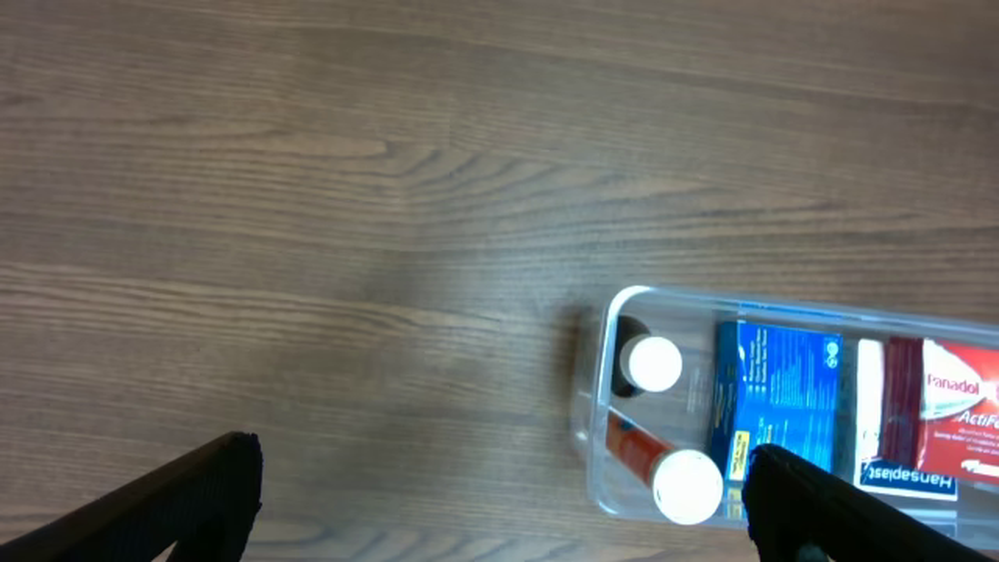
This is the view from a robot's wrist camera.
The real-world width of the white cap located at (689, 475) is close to 33 mm.
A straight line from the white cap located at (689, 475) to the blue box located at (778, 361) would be 166 mm long.
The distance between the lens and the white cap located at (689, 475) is 239 mm.
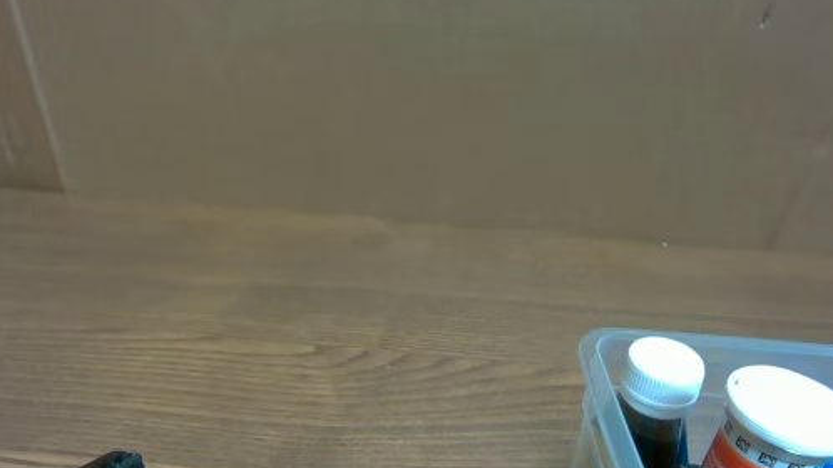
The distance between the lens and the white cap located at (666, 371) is 209 mm.
